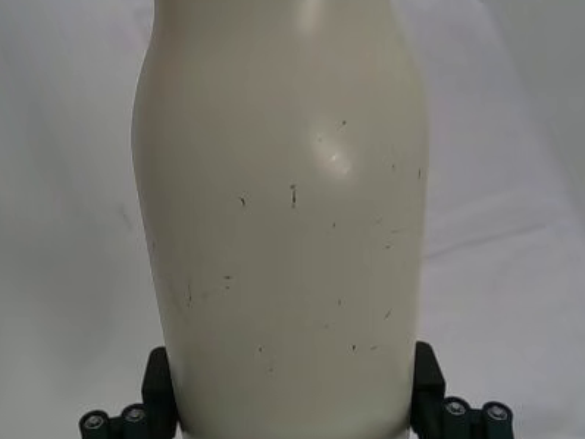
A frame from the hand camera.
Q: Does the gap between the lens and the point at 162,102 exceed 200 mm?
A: no
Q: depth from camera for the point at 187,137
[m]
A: 0.112 m, roughly.
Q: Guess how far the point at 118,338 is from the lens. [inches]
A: Looks like 12.5 in.
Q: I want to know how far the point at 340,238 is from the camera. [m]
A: Its depth is about 0.119 m.
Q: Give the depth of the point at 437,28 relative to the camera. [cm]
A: The camera is 52.1 cm from the point at 437,28.
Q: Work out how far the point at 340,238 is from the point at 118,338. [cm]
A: It comes to 23.2 cm.
